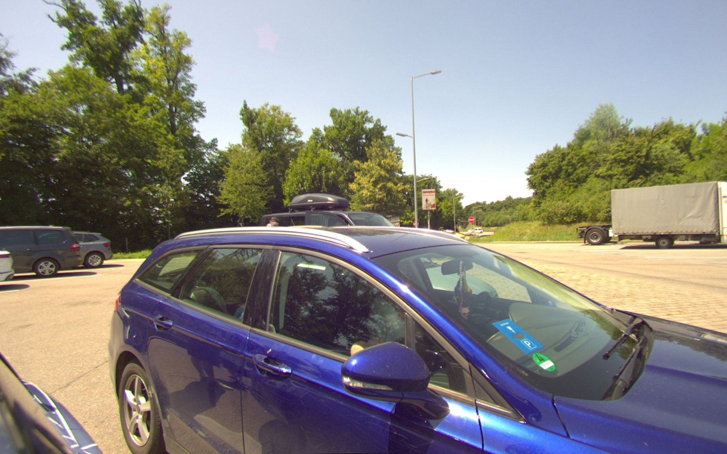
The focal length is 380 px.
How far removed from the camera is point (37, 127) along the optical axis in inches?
941

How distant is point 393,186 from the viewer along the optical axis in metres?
23.3

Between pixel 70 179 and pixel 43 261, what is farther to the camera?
pixel 70 179

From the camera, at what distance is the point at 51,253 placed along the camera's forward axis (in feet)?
41.5

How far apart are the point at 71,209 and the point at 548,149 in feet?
166

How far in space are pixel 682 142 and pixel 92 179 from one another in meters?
53.2

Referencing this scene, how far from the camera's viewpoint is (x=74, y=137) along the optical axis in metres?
24.6

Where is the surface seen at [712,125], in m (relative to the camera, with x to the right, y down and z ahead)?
(34.32, -9.50, 36.59)

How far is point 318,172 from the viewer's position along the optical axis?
3500 centimetres

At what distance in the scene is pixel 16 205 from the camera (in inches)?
826

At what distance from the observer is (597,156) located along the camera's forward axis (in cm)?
4832

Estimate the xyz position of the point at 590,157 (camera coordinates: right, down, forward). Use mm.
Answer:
(28778, -8155, 46848)

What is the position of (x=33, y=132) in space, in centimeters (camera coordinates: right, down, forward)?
(-1893, -528, 2201)

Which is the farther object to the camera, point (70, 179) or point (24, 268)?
point (70, 179)

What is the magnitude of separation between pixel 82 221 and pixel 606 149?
52999mm

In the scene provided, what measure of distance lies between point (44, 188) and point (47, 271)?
15443mm

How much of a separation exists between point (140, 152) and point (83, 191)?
16.6ft

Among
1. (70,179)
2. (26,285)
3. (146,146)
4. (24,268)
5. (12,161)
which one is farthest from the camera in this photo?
(146,146)

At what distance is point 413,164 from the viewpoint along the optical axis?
1068 inches

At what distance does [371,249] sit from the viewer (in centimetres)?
258

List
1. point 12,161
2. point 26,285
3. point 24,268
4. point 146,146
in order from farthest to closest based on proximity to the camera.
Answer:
point 146,146, point 12,161, point 24,268, point 26,285

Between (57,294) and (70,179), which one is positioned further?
(70,179)

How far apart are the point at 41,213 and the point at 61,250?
11.8 metres
